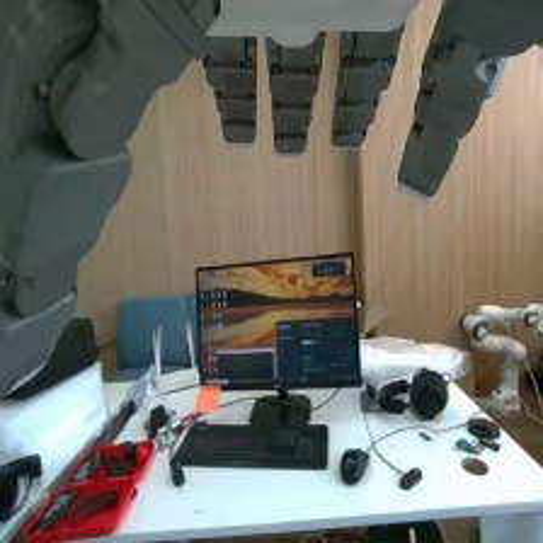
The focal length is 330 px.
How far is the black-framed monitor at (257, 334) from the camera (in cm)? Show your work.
Physical span: about 53.2 cm
Edges: (200, 337), (358, 329)
Span in the image = sqrt((358 - 200)^2 + (337 - 329)^2) = 158 px
Depth = focal length * physical span / span in the image = 330 * 53.2 / 158 = 111.1 cm
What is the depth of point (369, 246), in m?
2.61
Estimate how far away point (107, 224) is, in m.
2.92
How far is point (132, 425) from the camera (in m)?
1.15
